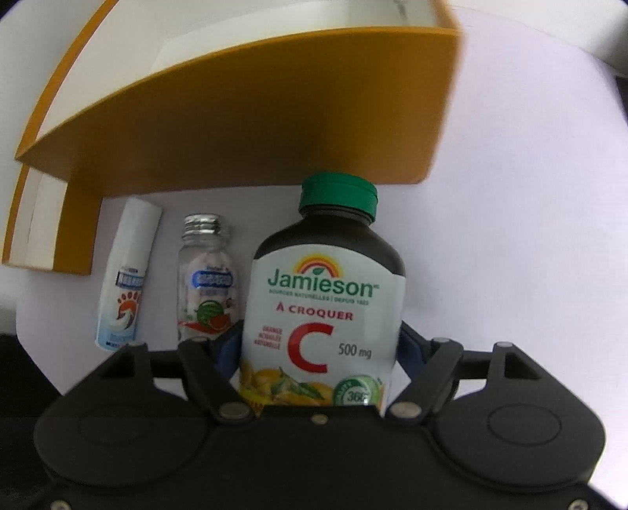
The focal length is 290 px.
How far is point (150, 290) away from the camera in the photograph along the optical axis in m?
0.200

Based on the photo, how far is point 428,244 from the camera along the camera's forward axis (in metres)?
0.166

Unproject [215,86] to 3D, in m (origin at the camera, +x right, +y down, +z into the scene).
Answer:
(-0.041, -0.063, 0.091)

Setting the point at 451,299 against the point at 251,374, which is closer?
the point at 251,374

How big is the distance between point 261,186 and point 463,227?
0.135 meters

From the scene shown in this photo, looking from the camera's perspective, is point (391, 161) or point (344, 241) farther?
point (391, 161)

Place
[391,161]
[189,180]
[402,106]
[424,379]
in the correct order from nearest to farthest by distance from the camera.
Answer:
[424,379], [402,106], [391,161], [189,180]

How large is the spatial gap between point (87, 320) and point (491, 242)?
1.157ft

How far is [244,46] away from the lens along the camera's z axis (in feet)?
0.238

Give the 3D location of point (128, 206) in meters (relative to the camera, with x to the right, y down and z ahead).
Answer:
(-0.145, -0.036, 0.181)

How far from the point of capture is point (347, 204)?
120 millimetres

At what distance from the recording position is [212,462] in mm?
39

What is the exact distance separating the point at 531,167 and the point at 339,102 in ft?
0.492

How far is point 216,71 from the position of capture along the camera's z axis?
0.273 feet

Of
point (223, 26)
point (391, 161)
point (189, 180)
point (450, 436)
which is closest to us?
point (450, 436)

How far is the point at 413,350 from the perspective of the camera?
103 millimetres

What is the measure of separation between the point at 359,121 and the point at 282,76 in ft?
0.131

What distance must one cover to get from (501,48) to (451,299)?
22.9 cm

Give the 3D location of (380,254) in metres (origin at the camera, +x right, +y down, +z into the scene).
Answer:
(0.022, 0.000, 0.109)

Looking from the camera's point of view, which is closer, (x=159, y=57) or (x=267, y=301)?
(x=267, y=301)

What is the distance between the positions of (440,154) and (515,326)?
0.396ft

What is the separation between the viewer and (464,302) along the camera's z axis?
156 millimetres

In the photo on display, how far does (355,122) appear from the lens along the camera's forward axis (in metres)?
0.115
